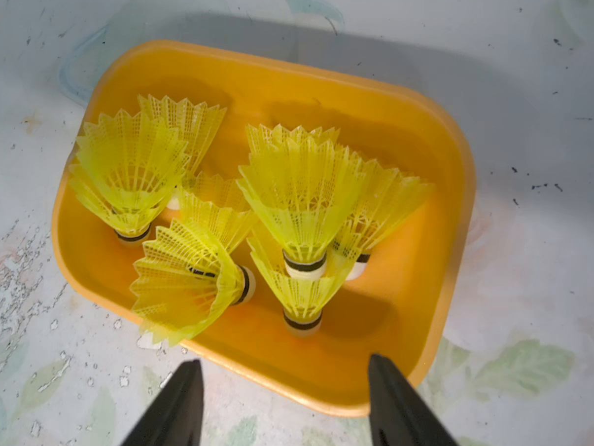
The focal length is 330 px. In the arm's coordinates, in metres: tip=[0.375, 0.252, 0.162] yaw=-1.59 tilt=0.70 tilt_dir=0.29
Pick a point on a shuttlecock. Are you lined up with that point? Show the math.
Shuttlecock: pixel (128, 170)
Going straight down, the gripper lands at: (320, 313)
Error right in the picture ≈ -0.124 m
Error up in the picture ≈ 0.081 m
Picture right, in the arm's axes = (cos(yaw), sin(yaw)) = (cos(-1.59), sin(-1.59)) = (-0.019, -1.000)
Picture up, in the arm's axes = (-sin(yaw), cos(yaw)) = (1.000, -0.019)
Move = error right × picture right + error up × picture up = -0.124 × (-0.019, -1.000) + 0.081 × (1.000, -0.019) = (0.083, 0.122) m
Goal = tip + move = (0.375, 0.252) + (0.083, 0.122) = (0.458, 0.374) m
Distance to move = √(0.083² + 0.122²) = 0.148 m
Lined up (within 0.02 m)? 0.148 ≥ 0.02, so no
